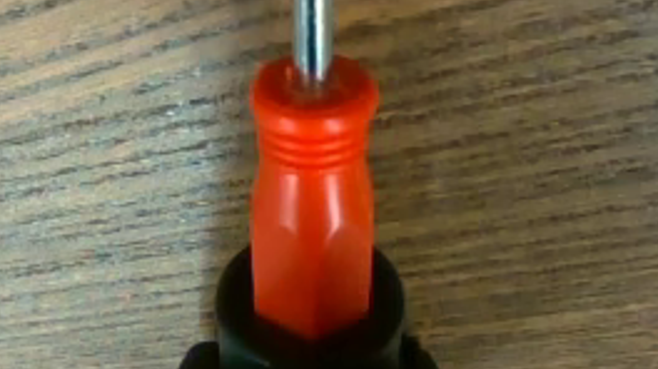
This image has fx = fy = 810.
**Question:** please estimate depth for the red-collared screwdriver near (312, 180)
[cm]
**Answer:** It's about 6.4 cm away.

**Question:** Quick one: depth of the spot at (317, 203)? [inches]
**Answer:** Roughly 2.6 in.

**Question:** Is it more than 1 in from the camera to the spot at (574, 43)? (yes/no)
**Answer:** yes

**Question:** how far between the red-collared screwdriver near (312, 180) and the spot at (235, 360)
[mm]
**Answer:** Best guess: 18 mm.

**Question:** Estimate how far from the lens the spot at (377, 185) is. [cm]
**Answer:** I'd estimate 8.1 cm.

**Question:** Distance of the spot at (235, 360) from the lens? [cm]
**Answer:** Approximately 7.2 cm.

